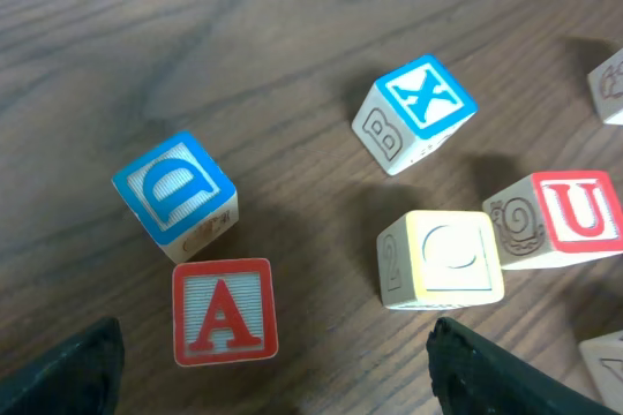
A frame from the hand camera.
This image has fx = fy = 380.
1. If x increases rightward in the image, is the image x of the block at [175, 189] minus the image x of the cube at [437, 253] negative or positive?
negative
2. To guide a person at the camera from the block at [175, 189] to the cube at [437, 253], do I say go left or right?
right
